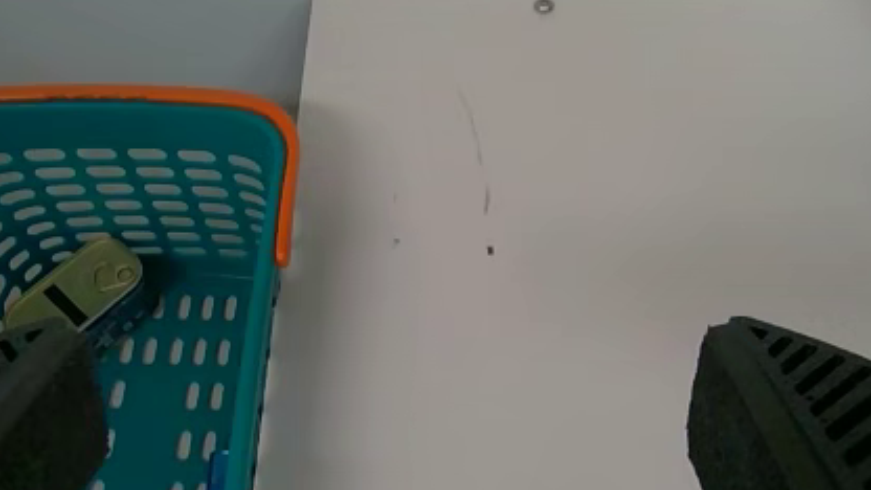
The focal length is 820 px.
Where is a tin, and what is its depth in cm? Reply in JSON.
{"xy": [82, 287], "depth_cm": 59.7}
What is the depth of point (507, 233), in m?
0.515
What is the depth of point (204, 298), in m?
0.646
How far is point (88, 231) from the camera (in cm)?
61.2
